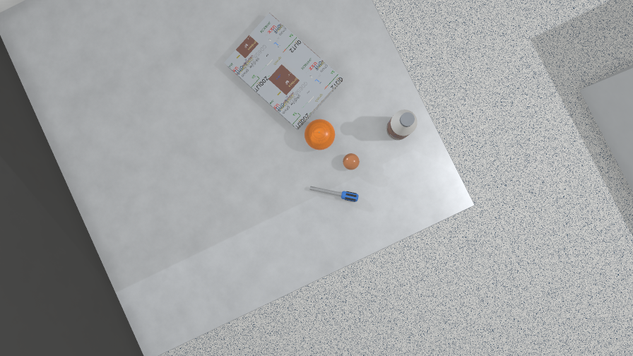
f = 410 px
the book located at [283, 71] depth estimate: 1.00 m
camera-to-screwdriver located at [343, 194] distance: 0.99 m
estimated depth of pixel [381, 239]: 1.00 m
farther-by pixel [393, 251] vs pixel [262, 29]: 0.64 m
